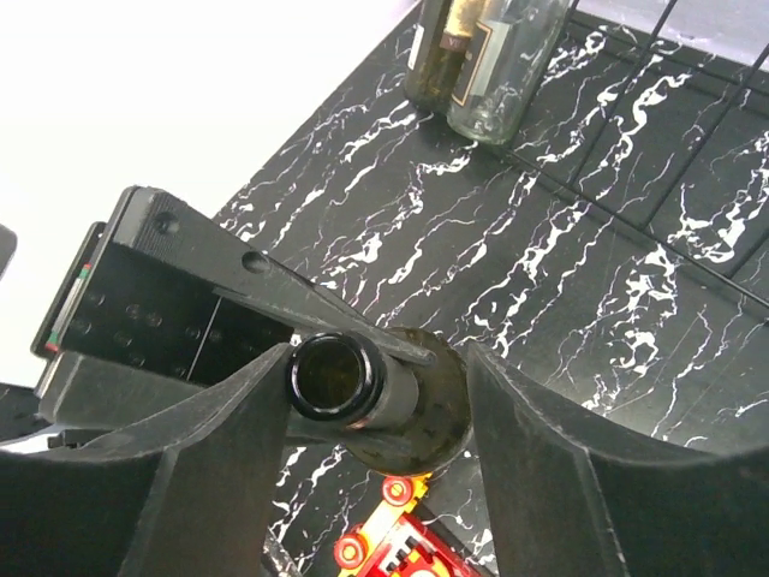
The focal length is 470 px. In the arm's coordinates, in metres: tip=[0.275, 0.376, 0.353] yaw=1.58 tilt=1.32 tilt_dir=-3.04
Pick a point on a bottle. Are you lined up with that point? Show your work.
Bottle: at (517, 33)
Spot straight below the gripper: (380, 355)
Gap right in the image: about 0.071 m
Gap up in the image: about 0.384 m
Image right, in the arm's axes = (cos(yaw), sin(yaw)) = (cos(1.58), sin(1.58)) = (-0.009, 1.000)
Image up, in the arm's axes = (-sin(yaw), cos(yaw)) = (-1.000, -0.009)
Move = gap right * image right + gap up * image up = 0.071 * (-0.009, 1.000) + 0.384 * (-1.000, -0.009) = (-0.385, 0.068) m
New position = tip + move = (0.275, 0.376) + (-0.385, 0.068) = (-0.110, 0.444) m
Distance to move = sqrt((-0.385)^2 + 0.068^2) = 0.391 m
Lined up (within 0.02 m)? 0.391 >= 0.02, so no
